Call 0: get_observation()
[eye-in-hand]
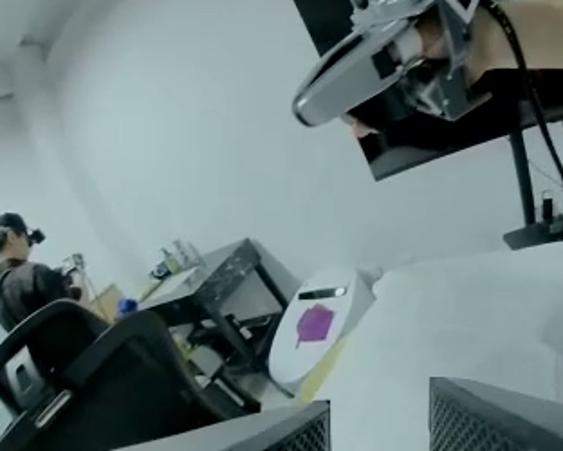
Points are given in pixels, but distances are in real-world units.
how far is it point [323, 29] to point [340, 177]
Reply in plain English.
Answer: Roughly 69.5 cm.
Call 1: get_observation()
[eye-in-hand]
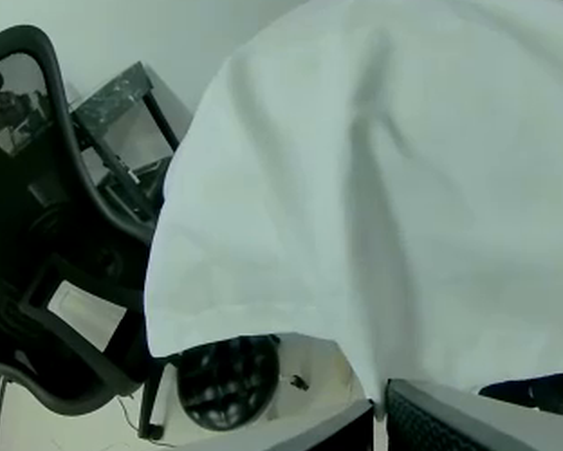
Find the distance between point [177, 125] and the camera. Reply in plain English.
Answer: It's about 148.6 cm away.
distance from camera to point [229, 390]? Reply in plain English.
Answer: The depth is 69.5 cm.
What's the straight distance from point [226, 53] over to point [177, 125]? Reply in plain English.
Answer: Somewhere around 46.7 cm.
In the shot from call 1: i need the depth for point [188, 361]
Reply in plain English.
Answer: I'd say 80.7 cm.
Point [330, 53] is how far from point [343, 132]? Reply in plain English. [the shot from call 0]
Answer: That's roughly 98.4 cm.
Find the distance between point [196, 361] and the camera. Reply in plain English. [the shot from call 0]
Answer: Its depth is about 97.4 cm.
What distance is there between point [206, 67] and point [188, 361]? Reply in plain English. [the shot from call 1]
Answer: I get 121.8 cm.
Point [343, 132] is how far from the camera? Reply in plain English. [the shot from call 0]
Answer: 114.8 cm from the camera.
